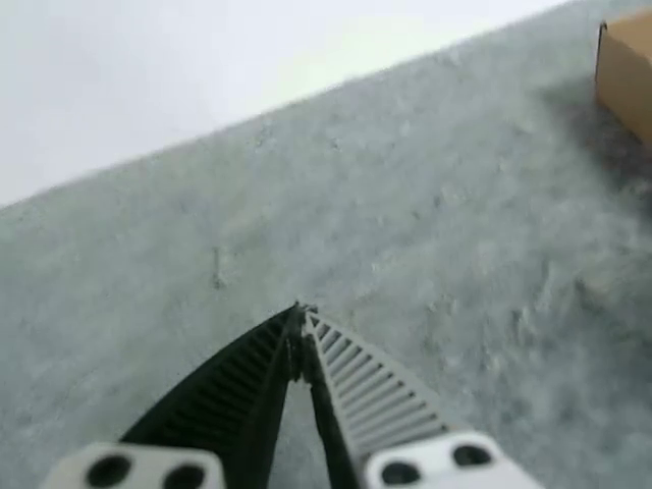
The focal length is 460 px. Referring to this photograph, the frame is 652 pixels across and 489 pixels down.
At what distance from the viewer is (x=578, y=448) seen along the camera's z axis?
6.22 inches

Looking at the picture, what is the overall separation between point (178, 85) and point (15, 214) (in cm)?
17.6

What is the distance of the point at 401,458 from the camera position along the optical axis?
74 millimetres

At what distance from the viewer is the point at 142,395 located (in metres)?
0.223

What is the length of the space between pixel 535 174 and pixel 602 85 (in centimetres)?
7.7

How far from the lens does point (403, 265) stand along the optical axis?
0.777 ft

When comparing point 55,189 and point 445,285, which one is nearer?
point 445,285

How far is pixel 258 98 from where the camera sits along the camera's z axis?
0.392 m

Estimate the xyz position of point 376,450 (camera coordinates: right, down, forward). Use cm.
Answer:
(0.8, 3.5, 7.8)

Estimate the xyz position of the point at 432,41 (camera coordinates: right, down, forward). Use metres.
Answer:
(0.090, -0.173, 0.393)

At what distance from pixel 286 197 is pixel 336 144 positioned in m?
0.062

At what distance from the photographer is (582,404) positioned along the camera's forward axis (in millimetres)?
167

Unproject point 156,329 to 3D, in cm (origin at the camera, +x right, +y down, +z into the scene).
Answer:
(-9.3, 4.6, 25.1)

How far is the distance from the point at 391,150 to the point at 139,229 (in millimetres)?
185

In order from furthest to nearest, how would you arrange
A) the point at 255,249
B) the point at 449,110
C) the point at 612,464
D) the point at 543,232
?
the point at 449,110 → the point at 255,249 → the point at 543,232 → the point at 612,464

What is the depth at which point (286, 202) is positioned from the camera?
30.3 centimetres

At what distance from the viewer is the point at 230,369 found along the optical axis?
10.3cm

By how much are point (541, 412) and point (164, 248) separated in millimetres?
235

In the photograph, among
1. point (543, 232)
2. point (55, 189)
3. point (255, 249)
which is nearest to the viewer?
point (543, 232)

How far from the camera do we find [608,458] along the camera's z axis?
6.03 inches

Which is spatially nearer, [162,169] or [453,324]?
[453,324]

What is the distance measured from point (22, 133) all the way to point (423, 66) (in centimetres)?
32.9

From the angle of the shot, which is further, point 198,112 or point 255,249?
point 198,112
